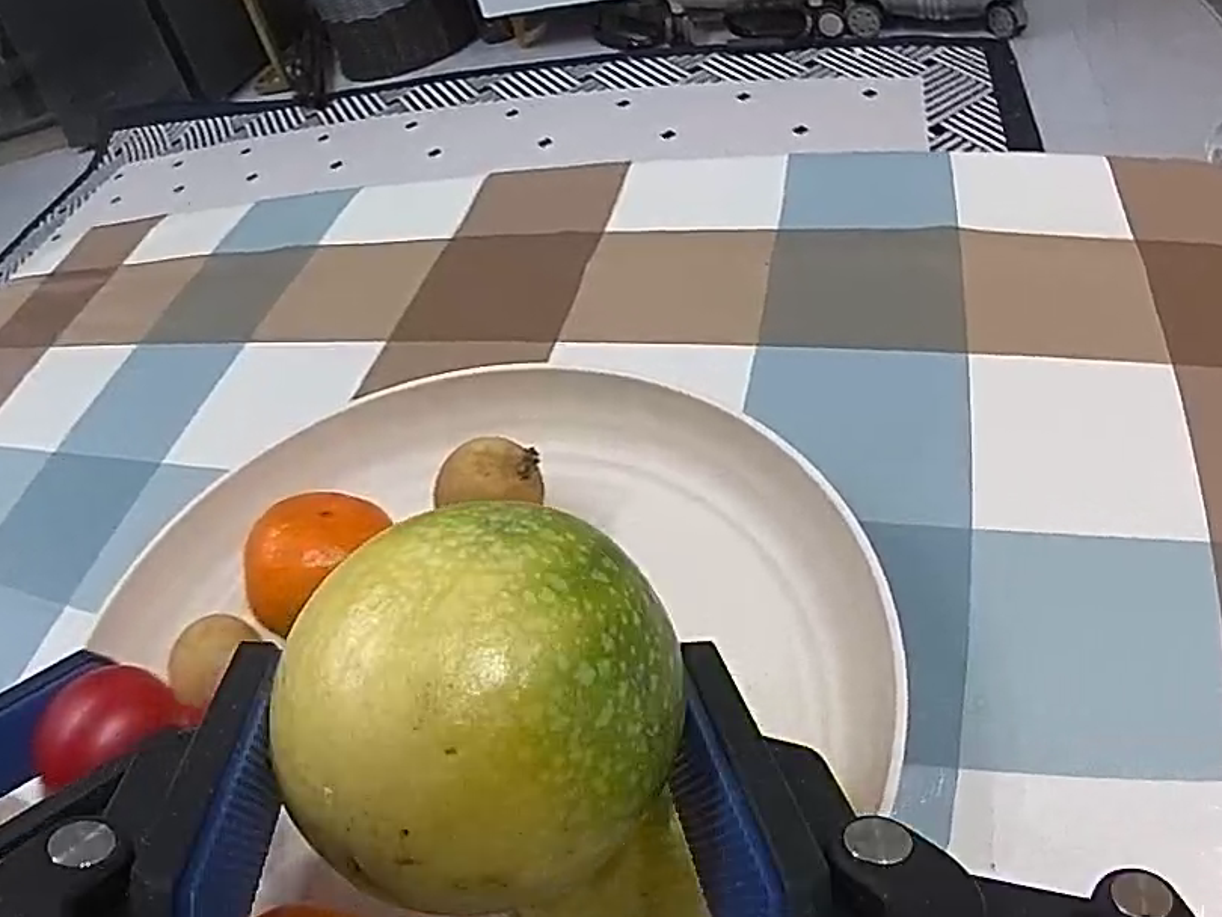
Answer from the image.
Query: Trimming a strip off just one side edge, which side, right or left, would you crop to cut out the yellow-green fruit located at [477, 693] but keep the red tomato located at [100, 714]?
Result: right
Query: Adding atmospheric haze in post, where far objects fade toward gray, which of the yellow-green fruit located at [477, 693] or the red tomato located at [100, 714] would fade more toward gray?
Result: the red tomato
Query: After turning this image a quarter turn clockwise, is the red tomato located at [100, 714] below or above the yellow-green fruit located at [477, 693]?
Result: above
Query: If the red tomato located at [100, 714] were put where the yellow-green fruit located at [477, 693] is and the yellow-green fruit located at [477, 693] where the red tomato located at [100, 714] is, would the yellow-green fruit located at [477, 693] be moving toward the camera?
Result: no
